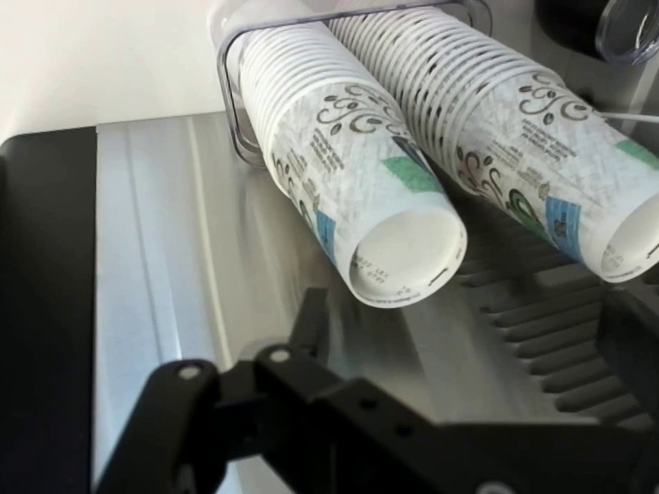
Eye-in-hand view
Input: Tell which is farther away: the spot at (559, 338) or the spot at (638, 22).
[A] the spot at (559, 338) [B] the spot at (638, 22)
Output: B
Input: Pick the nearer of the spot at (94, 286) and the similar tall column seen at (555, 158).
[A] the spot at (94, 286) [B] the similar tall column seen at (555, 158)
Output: B
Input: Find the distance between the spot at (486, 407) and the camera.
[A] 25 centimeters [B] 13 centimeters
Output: A
